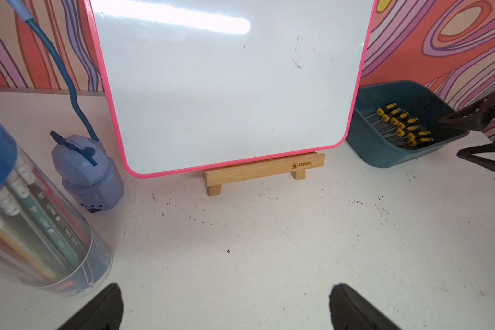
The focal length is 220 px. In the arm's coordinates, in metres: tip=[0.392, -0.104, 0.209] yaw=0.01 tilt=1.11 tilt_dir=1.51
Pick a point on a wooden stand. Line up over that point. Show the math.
Wooden stand: at (297, 163)
Going straight down, the gripper lands at: (199, 326)
Error right in the picture ≈ 0.129 m
Error up in the picture ≈ 0.190 m
Picture right, in the arm's axes = (cos(yaw), sin(yaw)) = (cos(0.01), sin(0.01)) = (1.000, 0.010)
Picture up, in the arm's axes = (-sin(yaw), cos(yaw)) = (-0.010, 1.000)
Move = error right * picture right + error up * picture up = 0.129 * (1.000, 0.010) + 0.190 * (-0.010, 1.000) = (0.127, 0.191) m
Target = tip + move = (0.392, -0.104) + (0.127, 0.191) = (0.519, 0.087) m
Length of the move = sqrt(0.127^2 + 0.191^2) = 0.229 m
Lined up before moving (within 0.02 m)? 0.229 >= 0.02, so no
